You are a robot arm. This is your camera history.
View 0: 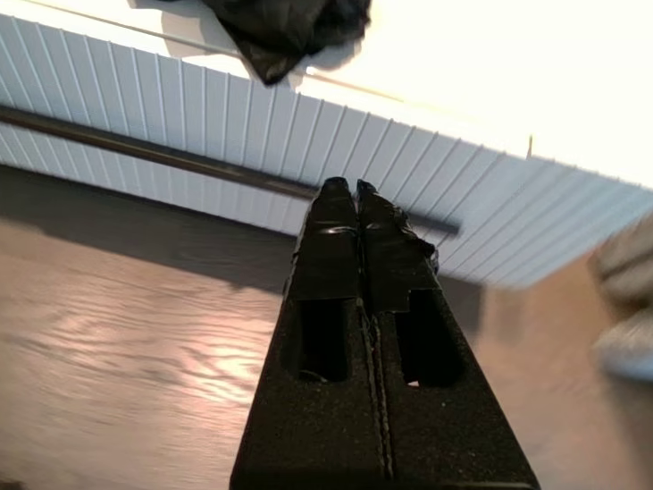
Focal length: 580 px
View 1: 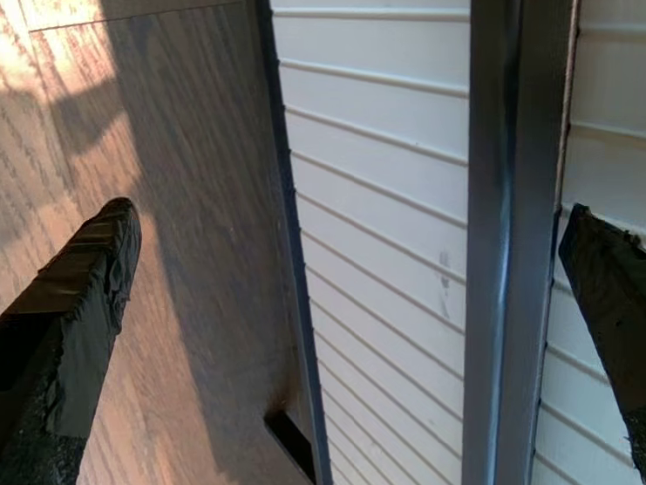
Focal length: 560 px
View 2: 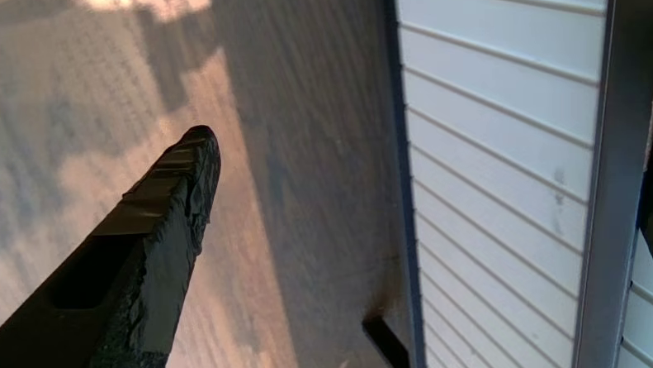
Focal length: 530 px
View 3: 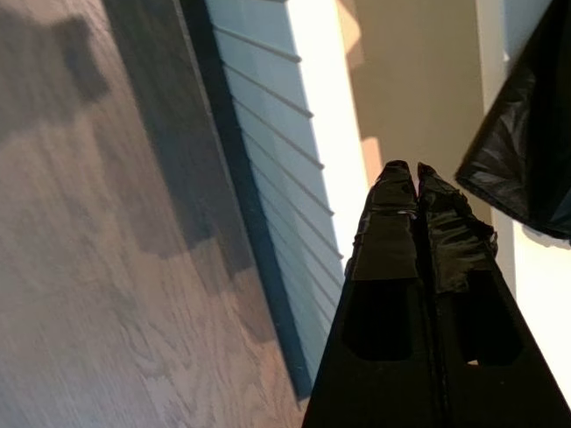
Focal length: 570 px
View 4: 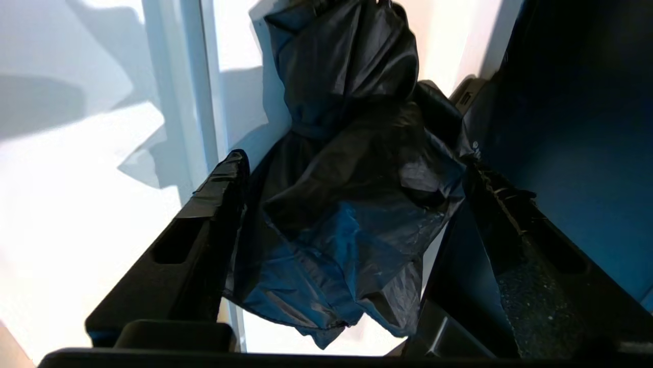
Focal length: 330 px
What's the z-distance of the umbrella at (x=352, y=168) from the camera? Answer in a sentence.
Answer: The distance between the camera and the umbrella at (x=352, y=168) comes out to 0.135 metres.
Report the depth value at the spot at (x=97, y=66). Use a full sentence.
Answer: In this image, the depth of the spot at (x=97, y=66) is roughly 0.238 metres.
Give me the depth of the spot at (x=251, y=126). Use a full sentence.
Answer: The image puts the spot at (x=251, y=126) at a depth of 0.204 metres.
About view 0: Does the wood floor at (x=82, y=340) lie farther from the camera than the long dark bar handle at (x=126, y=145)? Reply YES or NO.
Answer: YES.
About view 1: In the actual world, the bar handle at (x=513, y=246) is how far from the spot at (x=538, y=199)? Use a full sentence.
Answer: The vector from the bar handle at (x=513, y=246) to the spot at (x=538, y=199) has a length of 0.014 metres.
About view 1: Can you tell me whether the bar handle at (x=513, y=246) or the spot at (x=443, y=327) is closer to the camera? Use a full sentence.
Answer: Of the bar handle at (x=513, y=246) and the spot at (x=443, y=327), the one in front from the camera's view is the bar handle at (x=513, y=246).
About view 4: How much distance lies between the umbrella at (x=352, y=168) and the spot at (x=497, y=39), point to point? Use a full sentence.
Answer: distance from the umbrella at (x=352, y=168) to the spot at (x=497, y=39) is roughly 0.259 metres
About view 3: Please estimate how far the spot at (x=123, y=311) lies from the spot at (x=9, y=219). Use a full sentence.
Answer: As the crow flies, the spot at (x=123, y=311) to the spot at (x=9, y=219) is 0.157 metres.
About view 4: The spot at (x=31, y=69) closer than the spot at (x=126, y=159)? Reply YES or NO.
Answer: YES.
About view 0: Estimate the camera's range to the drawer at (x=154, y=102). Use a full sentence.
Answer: From the lens, the drawer at (x=154, y=102) is about 0.550 metres away.
